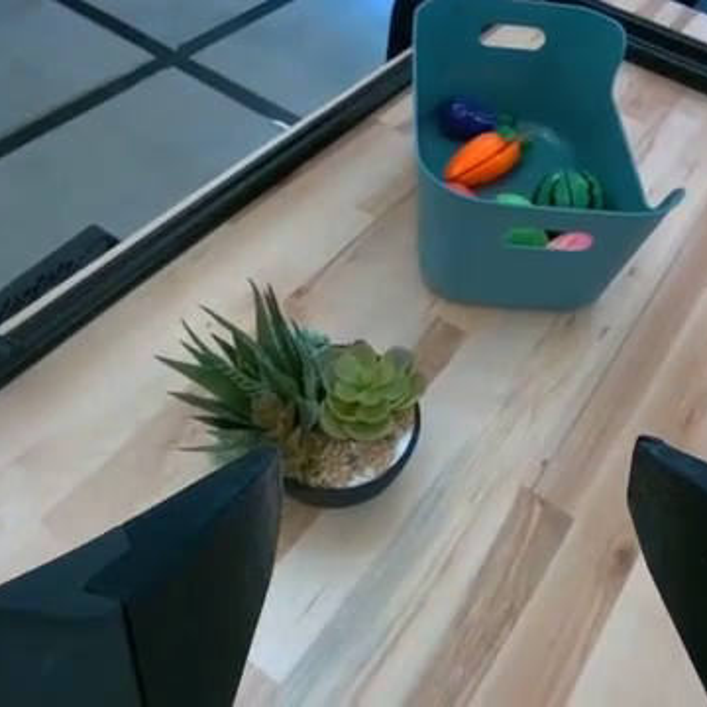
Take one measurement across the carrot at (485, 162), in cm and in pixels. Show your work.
True size ≈ 4.4 cm
Edges: (473, 137), (494, 180)
Size in the image = √((494 - 473)² + (180 - 137)²) = 48 px
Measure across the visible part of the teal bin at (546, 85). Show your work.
True size ≈ 19.2 cm
Edges: (419, 155), (631, 155)
Size in the image = 631 - 419 = 212 px
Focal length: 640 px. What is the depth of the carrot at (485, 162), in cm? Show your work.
Distance = focal length · true size / size in the image = 640 · 4.4 / 48 = 58.7 cm
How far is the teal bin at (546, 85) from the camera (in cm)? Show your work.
Distance = focal length · true size / size in the image = 640 · 19.2 / 212 = 58.0 cm
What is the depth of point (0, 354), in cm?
42.2
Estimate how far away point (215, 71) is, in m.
2.139
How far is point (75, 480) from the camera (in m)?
0.396
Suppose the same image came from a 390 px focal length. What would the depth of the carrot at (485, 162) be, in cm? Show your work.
Distance = focal length · true size / size in the image = 390 · 4.4 / 48 = 35.8 cm
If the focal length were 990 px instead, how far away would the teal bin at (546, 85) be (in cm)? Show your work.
Distance = focal length · true size / size in the image = 990 · 19.2 / 212 = 89.7 cm
